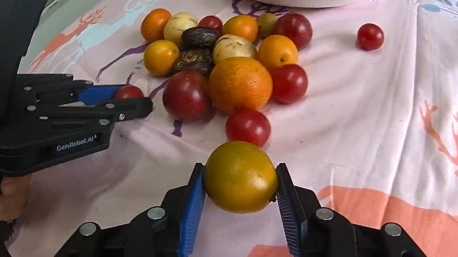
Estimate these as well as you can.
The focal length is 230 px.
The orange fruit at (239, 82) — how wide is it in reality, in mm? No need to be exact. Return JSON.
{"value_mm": 46}
